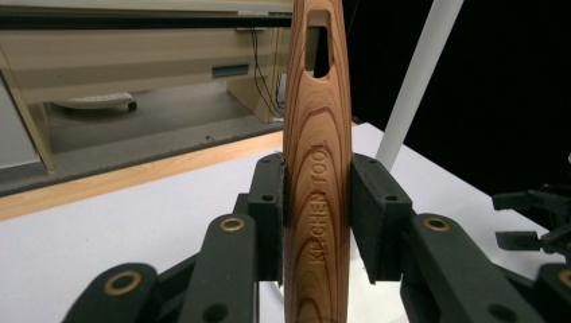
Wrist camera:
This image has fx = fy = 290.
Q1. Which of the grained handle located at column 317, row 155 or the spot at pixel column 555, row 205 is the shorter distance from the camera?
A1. the grained handle located at column 317, row 155

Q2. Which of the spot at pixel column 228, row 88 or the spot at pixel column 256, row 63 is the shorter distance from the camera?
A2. the spot at pixel column 256, row 63

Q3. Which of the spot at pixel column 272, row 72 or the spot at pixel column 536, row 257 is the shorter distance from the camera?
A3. the spot at pixel column 536, row 257

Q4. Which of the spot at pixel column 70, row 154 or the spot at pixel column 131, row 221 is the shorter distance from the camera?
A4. the spot at pixel column 131, row 221

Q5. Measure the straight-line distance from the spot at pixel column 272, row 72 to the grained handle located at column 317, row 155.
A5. 170.0 cm

